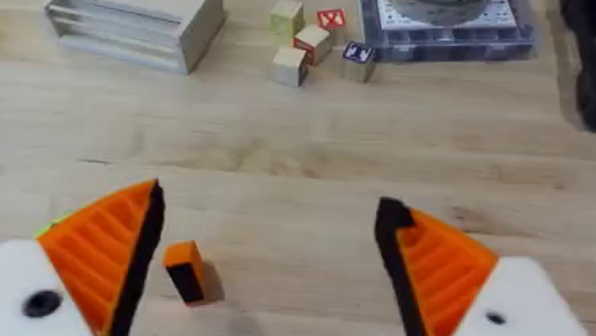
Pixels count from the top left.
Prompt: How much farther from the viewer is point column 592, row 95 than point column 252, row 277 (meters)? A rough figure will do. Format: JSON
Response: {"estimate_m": 0.08}

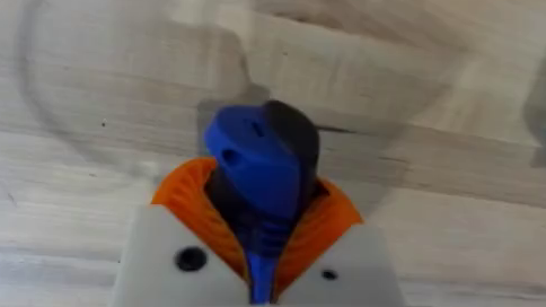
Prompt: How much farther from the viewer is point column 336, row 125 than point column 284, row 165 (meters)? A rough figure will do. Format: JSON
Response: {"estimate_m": 0.09}

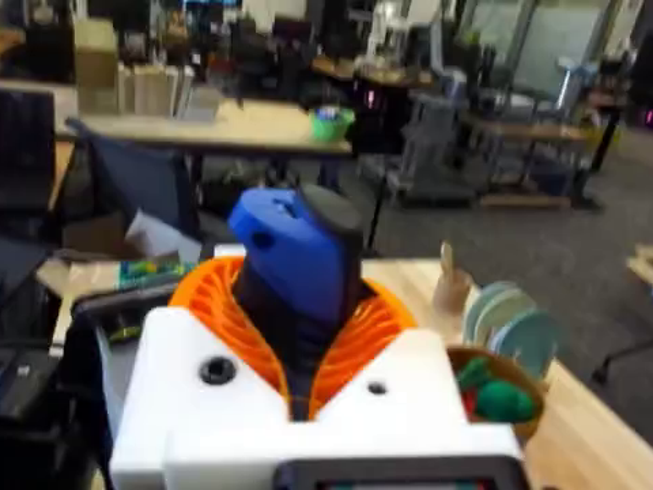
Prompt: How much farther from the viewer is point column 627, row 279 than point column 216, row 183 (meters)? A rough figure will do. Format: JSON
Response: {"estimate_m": 0.78}

